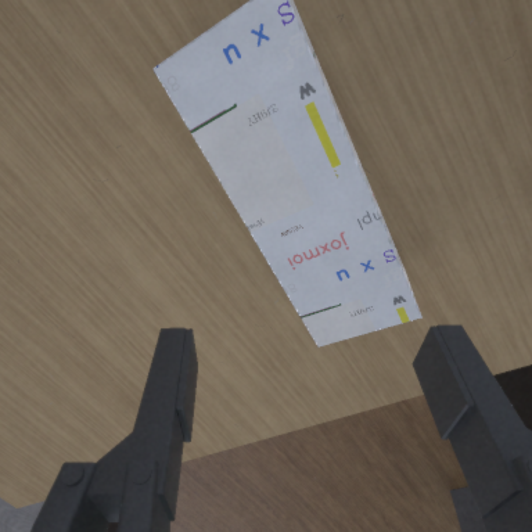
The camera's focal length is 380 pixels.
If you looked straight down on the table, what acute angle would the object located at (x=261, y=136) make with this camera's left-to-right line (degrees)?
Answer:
about 62 deg
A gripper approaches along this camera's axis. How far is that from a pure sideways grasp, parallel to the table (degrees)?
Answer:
about 57 deg
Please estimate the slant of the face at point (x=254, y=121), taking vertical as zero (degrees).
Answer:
about 90 deg
